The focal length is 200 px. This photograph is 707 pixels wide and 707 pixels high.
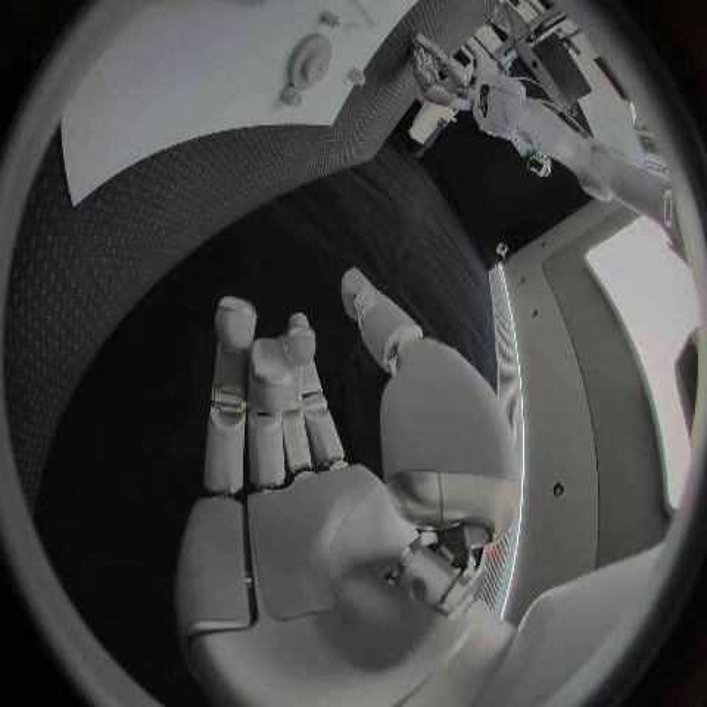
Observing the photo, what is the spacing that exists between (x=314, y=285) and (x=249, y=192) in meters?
0.507

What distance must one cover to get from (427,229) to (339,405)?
1.372 meters

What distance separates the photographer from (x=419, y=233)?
4.314 feet

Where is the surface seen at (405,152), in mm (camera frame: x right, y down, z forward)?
(615, -1711, 1660)

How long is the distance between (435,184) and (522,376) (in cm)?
188.5

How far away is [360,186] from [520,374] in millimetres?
1824

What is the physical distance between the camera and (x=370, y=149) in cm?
50.7

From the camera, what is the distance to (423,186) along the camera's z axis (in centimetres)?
162.8

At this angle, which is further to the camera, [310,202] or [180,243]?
[310,202]

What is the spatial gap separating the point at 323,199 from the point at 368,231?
0.281 metres

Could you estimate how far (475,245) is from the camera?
222.1 cm

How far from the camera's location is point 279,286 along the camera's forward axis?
66.9 cm

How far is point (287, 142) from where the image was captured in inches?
8.98

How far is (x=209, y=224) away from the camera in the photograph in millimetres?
216

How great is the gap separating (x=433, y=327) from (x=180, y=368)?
1.227m

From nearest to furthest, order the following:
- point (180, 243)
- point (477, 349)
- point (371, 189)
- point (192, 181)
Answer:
point (192, 181), point (180, 243), point (371, 189), point (477, 349)

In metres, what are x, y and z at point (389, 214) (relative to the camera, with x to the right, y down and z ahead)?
(0.269, -0.719, 1.156)

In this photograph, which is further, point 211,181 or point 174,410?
point 174,410

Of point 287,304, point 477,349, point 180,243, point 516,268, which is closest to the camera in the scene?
point 180,243

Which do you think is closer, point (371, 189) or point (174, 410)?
point (174, 410)

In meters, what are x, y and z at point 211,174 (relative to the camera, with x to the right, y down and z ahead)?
(-0.156, -0.163, 0.160)

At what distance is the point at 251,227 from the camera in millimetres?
642

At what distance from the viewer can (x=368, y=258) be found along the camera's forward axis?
3.125ft
